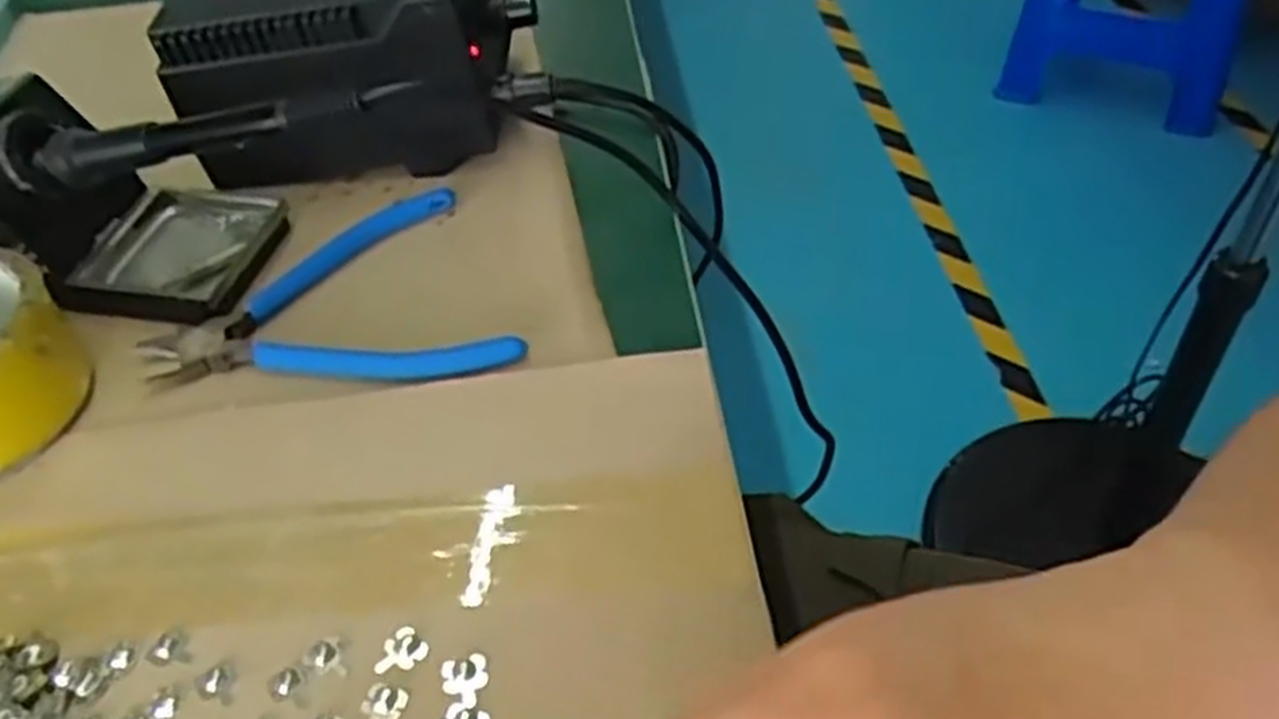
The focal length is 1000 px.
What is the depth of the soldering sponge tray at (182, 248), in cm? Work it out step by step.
Opposite edges: (46, 278), (287, 205)
Actual span ≈ 10.8 cm
Span in the image = √((287 − 46)² + (278 − 205)²) = 252 px
Depth = focal length × actual span / span in the image = 1000 × 10.8 / 252 = 42.9 cm
